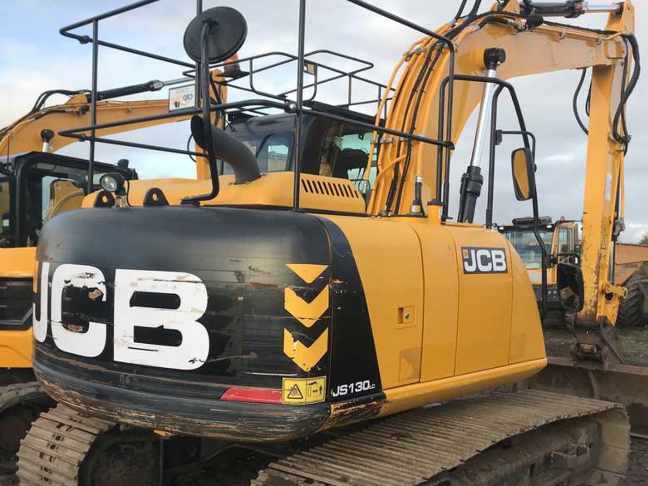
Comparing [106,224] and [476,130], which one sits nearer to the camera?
[106,224]

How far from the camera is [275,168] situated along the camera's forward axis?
5067 millimetres

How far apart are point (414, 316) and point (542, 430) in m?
1.73

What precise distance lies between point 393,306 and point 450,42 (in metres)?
1.63

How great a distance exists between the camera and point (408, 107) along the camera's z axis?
4.36 meters

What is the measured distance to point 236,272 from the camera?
9.37 feet

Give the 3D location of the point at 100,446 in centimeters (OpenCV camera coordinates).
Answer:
(-130, 119, 412)

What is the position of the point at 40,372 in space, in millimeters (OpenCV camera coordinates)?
(-1399, 640, 3497)

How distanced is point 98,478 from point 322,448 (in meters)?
1.58

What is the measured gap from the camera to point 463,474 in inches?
146

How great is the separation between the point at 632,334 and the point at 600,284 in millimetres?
9369

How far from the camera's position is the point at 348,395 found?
2.97 m

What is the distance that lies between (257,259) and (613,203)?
457cm

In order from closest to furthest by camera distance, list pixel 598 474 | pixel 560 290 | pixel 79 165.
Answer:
pixel 598 474, pixel 560 290, pixel 79 165

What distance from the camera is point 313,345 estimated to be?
284cm

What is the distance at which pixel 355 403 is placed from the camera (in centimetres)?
300

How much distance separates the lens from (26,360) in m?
5.65

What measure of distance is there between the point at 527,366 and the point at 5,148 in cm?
777

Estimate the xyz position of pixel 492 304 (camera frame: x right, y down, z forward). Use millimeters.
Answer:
(926, 336, 3831)

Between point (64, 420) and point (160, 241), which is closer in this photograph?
point (160, 241)

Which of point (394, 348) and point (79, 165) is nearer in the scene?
point (394, 348)

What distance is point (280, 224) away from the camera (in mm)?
2902

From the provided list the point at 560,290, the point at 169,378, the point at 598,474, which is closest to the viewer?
the point at 169,378
